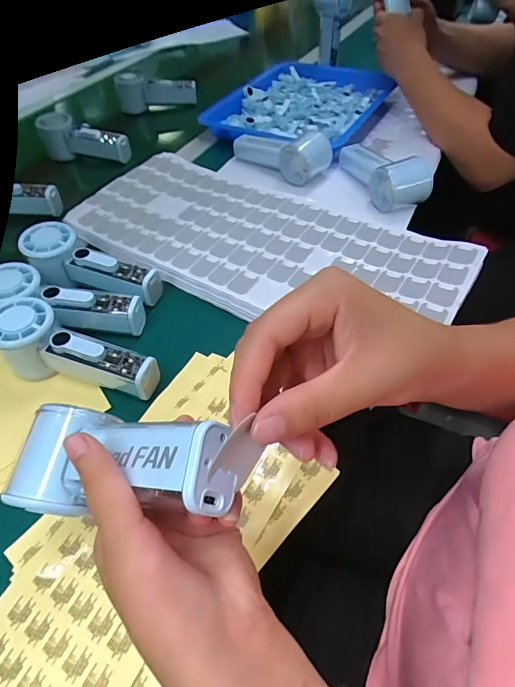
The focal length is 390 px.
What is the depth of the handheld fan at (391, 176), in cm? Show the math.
Edge pixels: (339, 164), (433, 183)
Real size ~ 13.4 cm
Size in pixels = sqrt((433 - 339)**2 + (183 - 164)**2) = 96 px
Depth = focal length * real size / size in pixels = 390 * 13.4 / 96 = 54.4 cm
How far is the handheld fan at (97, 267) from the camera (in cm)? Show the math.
Edge pixels: (20, 234), (156, 304)
Real size ~ 16.9 cm
Size in pixels = sqrt((156 - 20)**2 + (304 - 234)**2) = 153 px
Depth = focal length * real size / size in pixels = 390 * 16.9 / 153 = 43.1 cm
